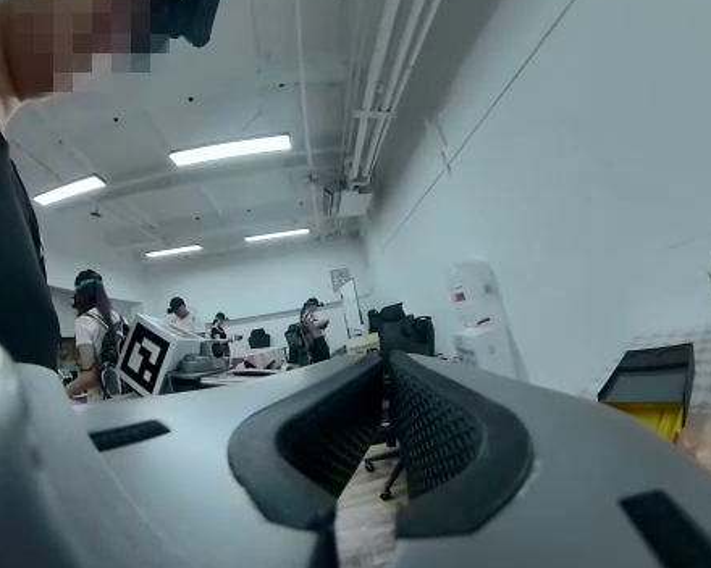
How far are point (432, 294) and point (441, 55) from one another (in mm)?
2352

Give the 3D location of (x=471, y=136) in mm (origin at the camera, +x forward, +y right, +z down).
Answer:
(1374, 800, -1014)

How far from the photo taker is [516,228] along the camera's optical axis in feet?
4.054

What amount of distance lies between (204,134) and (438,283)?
3.380m

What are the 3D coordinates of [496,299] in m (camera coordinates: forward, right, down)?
(1.551, 0.975, 0.137)

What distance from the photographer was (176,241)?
4584 mm

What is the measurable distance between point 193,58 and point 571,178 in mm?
3227

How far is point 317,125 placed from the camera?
278.9cm

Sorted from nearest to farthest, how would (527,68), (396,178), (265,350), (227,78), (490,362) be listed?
(527,68), (490,362), (227,78), (396,178), (265,350)

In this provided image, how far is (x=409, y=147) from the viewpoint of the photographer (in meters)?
2.362

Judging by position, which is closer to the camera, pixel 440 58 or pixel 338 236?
pixel 440 58

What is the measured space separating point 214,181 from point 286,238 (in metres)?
2.324

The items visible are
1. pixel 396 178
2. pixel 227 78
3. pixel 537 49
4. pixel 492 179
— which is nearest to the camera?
pixel 537 49

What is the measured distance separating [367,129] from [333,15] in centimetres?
120.7

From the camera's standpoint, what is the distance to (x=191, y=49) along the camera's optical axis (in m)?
1.451

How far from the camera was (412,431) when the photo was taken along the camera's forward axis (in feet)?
0.301

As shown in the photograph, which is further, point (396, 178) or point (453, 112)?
point (396, 178)

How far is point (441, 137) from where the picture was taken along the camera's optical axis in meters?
1.722

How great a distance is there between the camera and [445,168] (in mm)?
1795

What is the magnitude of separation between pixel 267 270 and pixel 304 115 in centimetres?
393.9

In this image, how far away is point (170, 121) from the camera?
2.191m

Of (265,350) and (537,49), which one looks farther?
(265,350)

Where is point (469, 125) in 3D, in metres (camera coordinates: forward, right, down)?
(1.351, 0.790, -1.096)
